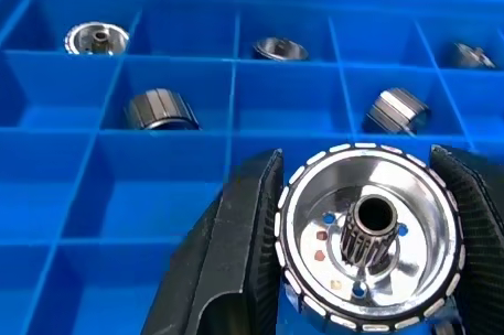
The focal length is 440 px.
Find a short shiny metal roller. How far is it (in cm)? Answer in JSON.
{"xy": [371, 252], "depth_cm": 7.7}
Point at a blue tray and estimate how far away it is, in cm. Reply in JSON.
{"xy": [76, 205], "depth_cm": 15.8}
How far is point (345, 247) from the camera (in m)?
0.08
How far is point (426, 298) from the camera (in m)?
0.07
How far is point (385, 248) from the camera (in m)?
0.08
